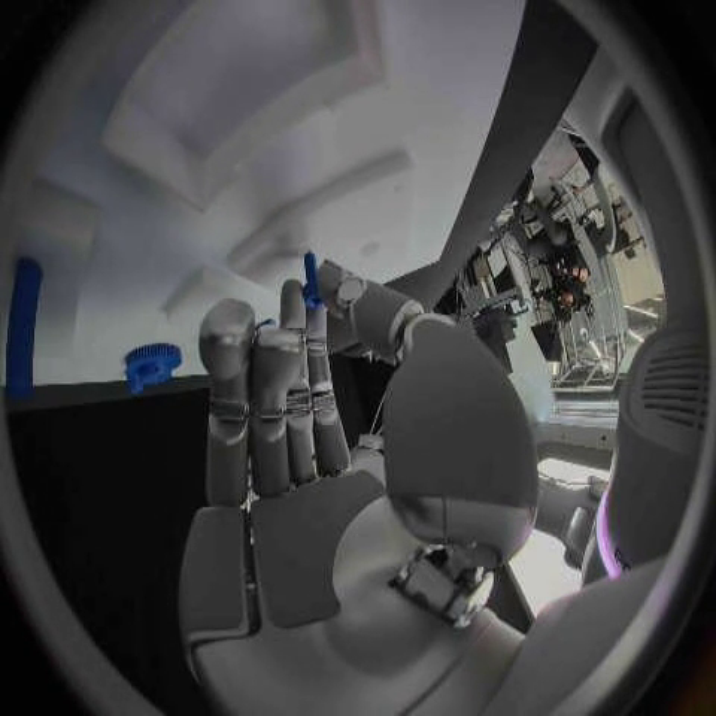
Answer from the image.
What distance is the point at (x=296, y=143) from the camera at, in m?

0.060 m

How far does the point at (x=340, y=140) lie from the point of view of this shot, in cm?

6.5 cm

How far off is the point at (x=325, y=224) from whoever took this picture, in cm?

10.6 cm

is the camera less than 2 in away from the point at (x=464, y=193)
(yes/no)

no

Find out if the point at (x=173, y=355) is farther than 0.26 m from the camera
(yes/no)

no

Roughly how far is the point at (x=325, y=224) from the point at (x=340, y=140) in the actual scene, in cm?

4.3 cm

